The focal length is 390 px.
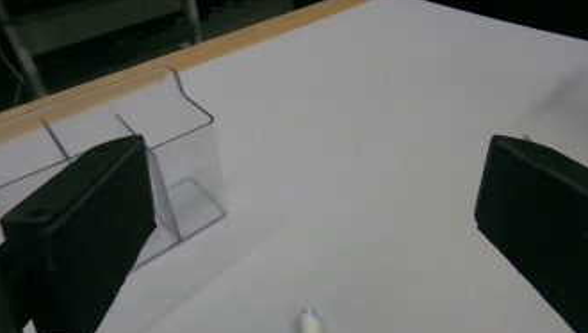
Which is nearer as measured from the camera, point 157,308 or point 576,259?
point 576,259

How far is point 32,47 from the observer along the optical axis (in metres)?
1.504

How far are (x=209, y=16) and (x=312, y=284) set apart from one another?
2.560 metres

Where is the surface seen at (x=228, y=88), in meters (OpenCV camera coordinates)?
(-0.076, -0.091, 0.450)

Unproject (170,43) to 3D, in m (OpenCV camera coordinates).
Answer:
(-0.711, -0.705, 2.210)

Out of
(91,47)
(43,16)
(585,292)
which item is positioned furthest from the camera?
(91,47)

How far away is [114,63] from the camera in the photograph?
2.029 meters

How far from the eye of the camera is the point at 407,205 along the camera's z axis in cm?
30.5

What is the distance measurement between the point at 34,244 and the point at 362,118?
0.363 metres

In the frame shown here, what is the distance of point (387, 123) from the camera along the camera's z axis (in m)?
0.394

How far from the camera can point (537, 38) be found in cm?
55.3

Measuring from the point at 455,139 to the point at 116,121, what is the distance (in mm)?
296

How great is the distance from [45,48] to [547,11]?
1713 millimetres

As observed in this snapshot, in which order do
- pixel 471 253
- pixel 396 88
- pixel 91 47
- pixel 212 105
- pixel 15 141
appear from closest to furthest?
pixel 15 141
pixel 471 253
pixel 212 105
pixel 396 88
pixel 91 47

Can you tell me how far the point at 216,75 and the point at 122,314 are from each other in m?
0.312

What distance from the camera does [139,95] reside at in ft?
0.863

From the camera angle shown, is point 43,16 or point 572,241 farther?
point 43,16

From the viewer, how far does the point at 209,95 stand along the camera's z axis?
438mm

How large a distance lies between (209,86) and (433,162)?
26.3 centimetres

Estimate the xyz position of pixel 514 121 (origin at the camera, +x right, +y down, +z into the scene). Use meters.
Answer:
(0.222, -0.045, 0.393)

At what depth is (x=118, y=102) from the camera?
0.840ft

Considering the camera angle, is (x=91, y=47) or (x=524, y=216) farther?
(x=91, y=47)

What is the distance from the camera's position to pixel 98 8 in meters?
1.617
